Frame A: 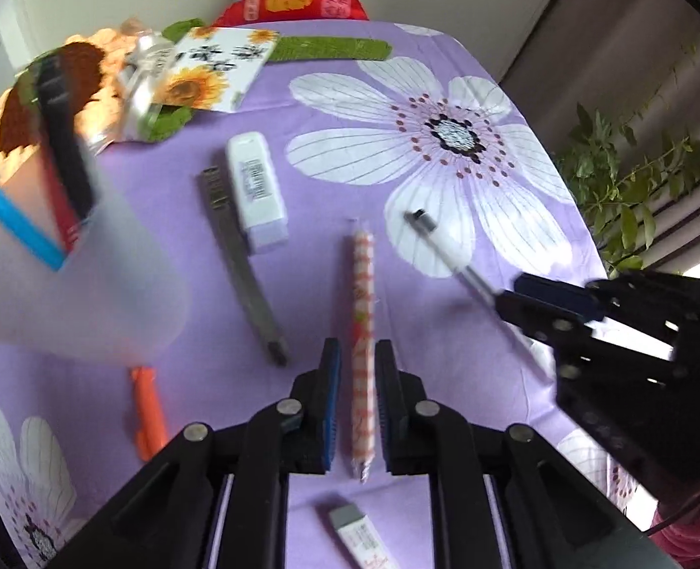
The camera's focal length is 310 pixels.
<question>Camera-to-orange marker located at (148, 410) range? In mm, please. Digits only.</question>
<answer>116</answer>
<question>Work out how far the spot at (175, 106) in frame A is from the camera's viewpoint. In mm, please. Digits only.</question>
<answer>159</answer>
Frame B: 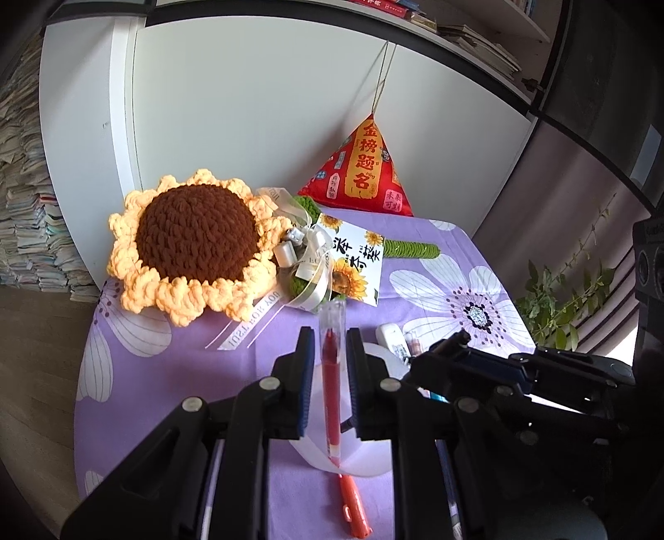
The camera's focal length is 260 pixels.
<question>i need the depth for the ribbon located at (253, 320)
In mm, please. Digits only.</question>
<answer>215</answer>
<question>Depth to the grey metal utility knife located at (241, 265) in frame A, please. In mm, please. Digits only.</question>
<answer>154</answer>
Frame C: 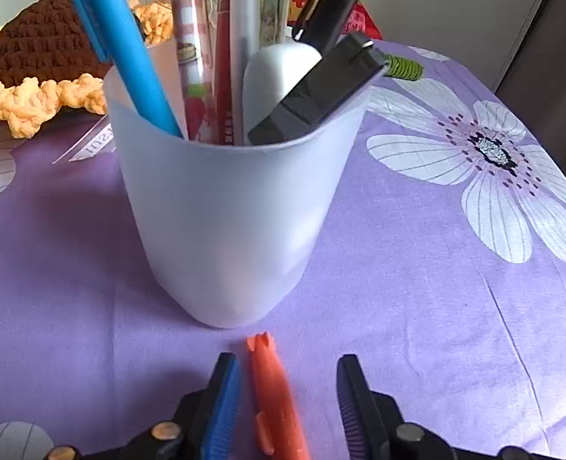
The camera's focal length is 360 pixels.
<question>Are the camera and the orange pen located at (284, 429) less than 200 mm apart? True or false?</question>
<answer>True.</answer>
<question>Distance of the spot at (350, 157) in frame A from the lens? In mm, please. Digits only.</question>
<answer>191</answer>
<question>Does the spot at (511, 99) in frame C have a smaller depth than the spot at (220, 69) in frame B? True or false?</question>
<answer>False.</answer>
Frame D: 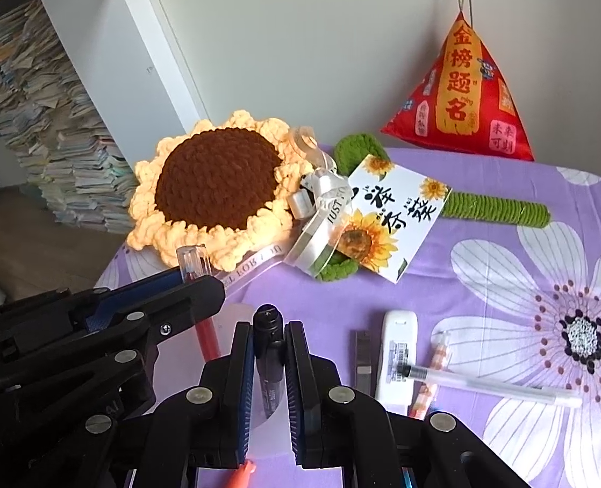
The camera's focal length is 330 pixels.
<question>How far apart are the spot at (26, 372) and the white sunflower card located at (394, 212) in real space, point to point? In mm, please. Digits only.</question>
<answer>264</answer>
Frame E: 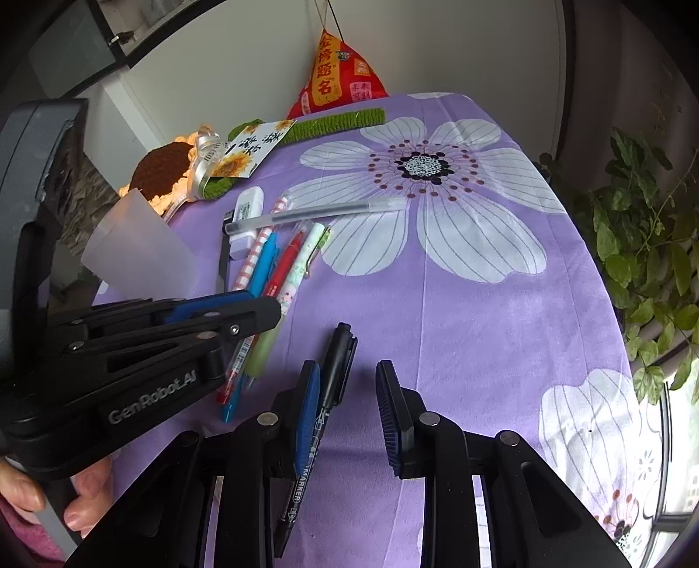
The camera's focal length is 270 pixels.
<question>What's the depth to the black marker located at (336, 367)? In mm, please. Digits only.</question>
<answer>130</answer>
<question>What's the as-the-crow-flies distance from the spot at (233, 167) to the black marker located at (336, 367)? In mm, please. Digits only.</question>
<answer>253</answer>
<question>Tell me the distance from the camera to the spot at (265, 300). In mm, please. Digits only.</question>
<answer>141</answer>
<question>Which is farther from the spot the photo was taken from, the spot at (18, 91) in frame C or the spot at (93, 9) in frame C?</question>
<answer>spot at (18, 91) in frame C</answer>
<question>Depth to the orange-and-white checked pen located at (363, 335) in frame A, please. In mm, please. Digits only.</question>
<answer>149</answer>
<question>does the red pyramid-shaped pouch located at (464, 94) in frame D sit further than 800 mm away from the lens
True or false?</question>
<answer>False.</answer>
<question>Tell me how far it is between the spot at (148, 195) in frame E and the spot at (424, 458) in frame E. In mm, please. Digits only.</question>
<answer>396</answer>
